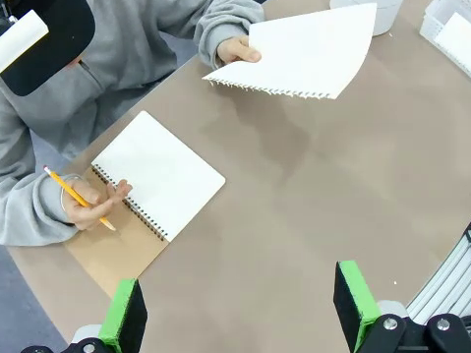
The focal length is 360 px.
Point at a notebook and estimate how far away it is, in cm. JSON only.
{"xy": [174, 183], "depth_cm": 60.3}
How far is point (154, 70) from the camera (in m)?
0.80
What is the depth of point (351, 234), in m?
0.54
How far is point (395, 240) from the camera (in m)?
0.53
